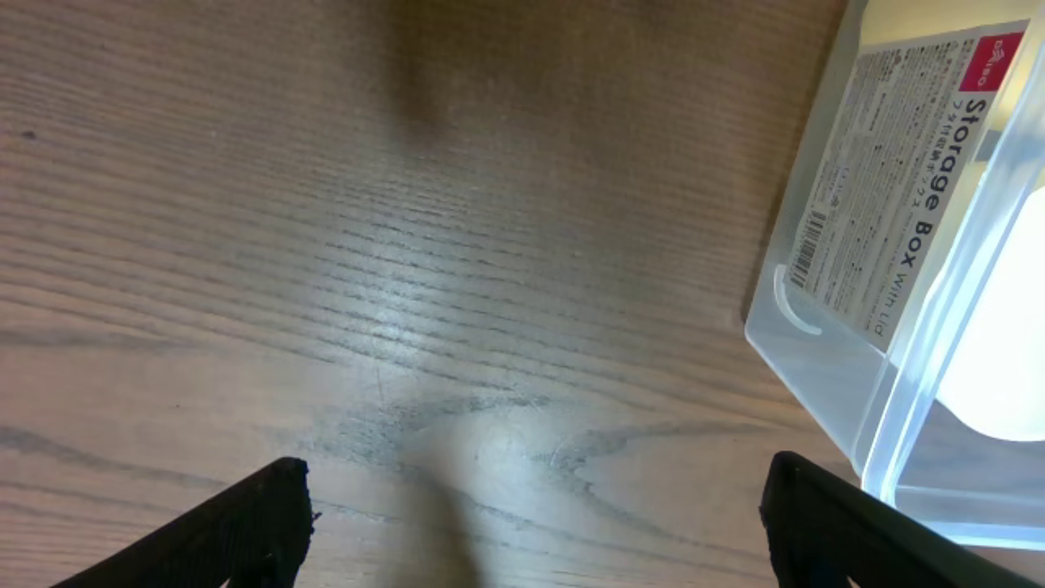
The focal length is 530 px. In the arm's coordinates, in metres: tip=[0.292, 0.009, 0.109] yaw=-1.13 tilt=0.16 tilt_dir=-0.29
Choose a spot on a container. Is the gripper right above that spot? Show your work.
Container: at (898, 312)
Spot straight below the gripper: (491, 277)
Offset right in the image ≈ 0.104 m
Offset up in the image ≈ 0.014 m, ignoring height (the point only appears below the landing spot because of the viewpoint)
Image right, in the arm's axes = (cos(yaw), sin(yaw)) = (cos(-1.13), sin(-1.13)) = (0.427, -0.904)
Image up, in the arm's axes = (-sin(yaw), cos(yaw)) = (0.904, 0.427)
Move = offset right × image right + offset up × image up = 0.104 × (0.427, -0.904) + 0.014 × (0.904, 0.427) = (0.057, -0.088) m
New position = tip + move = (0.292, 0.009) + (0.057, -0.088) = (0.349, -0.079) m
Distance to move = √(0.057² + (-0.088)²) = 0.105 m
Lined up (within 0.02 m)? 0.105 ≥ 0.02, so no
